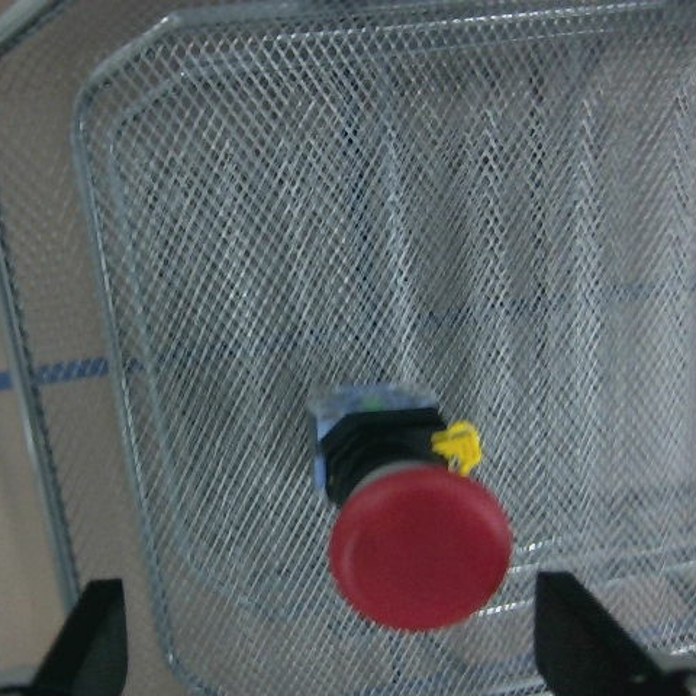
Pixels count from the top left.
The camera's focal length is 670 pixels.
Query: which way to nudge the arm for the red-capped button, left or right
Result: right
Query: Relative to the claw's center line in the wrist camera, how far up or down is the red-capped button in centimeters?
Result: up 1.7 cm
